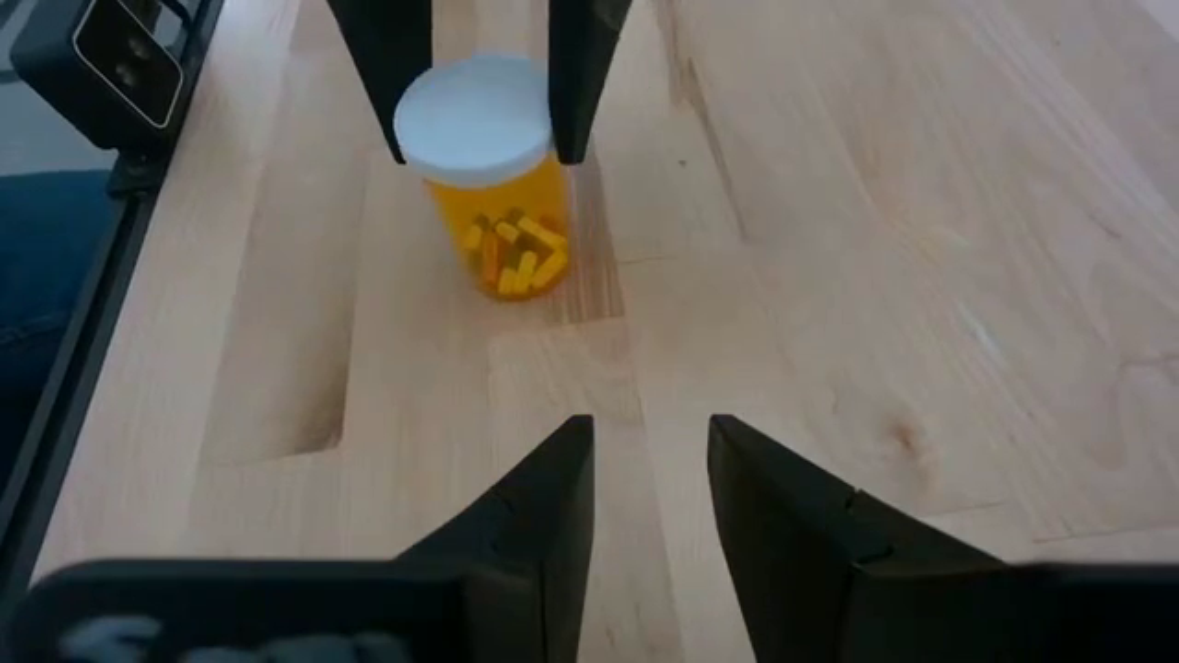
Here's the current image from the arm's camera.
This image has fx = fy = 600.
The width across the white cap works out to 0.04 m.
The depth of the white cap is 0.16 m.
